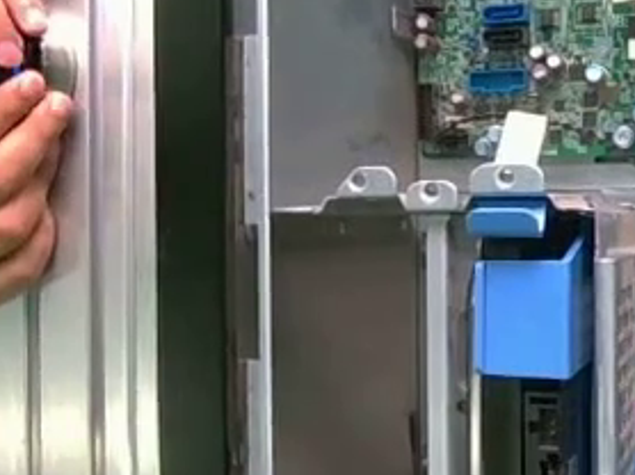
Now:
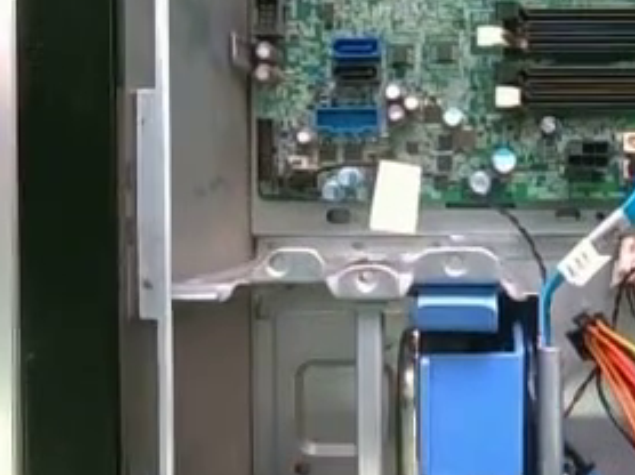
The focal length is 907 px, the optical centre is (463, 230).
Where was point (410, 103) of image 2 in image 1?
[552, 62]
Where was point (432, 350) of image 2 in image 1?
[489, 257]
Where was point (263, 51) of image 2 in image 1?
[422, 22]
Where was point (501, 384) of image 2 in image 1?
[547, 291]
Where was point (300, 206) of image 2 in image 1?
[457, 163]
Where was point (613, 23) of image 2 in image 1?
out of view
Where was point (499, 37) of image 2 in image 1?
out of view
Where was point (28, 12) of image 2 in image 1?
out of view
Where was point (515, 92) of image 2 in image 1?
out of view
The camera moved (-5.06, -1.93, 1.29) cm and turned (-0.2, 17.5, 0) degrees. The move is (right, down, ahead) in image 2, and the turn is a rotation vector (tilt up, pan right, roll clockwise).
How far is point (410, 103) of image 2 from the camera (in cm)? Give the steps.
Match in image 1: (552, 62)
Lens distortion: small
With the camera's turn undone = (552, 62) rotated by (0.2, -17.5, 0) degrees = (272, 56)
Shift in x = 272 - 410 = -138 px
Pixels from centre = 272 - 463 = -191 px
Depth = (focal length · move right - pixels from centre · move ahead) / shift = (907 · (-5.06) - (-191) · 1.29) / (-138) = (-4589.42 - (-246.39)) / (-138) = -4343.03 / (-138) = 31.5 cm
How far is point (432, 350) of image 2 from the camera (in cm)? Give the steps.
Match in image 1: (489, 257)
Lens distortion: small
With the camera's turn undone = (489, 257) rotated by (0.2, -17.5, 0) degrees = (205, 255)
Shift in x = 205 - 432 = -227 px
Pixels from centre = 205 - 463 = -258 px
Depth = (focal length · move right - pixels from centre · move ahead) / shift = (907 · (-5.06) - (-258) · 1.29) / (-227) = (-4589.42 - (-332.82)) / (-227) = -4256.6 / (-227) = 18.8 cm
